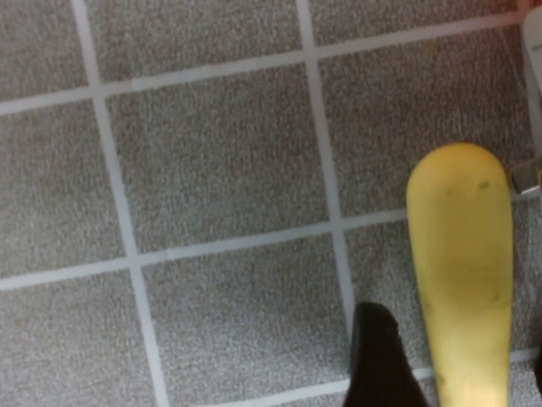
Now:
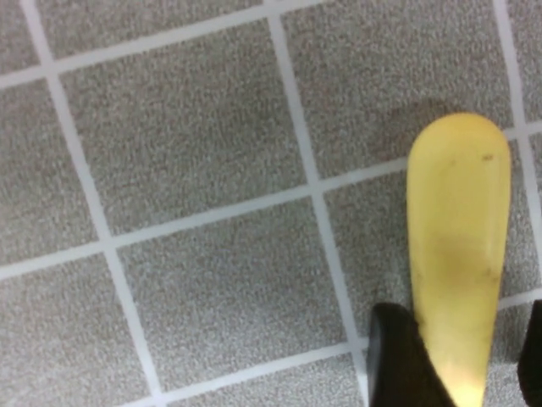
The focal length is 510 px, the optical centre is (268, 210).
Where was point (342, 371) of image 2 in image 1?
out of view
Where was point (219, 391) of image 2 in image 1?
out of view
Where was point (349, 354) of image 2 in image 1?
out of view
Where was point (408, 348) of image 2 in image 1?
on the gripper
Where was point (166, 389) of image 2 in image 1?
out of view
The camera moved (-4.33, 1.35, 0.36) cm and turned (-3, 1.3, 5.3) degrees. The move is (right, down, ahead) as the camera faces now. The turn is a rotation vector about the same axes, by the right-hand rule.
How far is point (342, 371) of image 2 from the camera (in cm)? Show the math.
In image 1: out of view, so can't triangulate
Estimated depth ≈ 12.4 cm
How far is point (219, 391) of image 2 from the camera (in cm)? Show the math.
In image 1: out of view, so can't triangulate
Estimated depth ≈ 12.4 cm
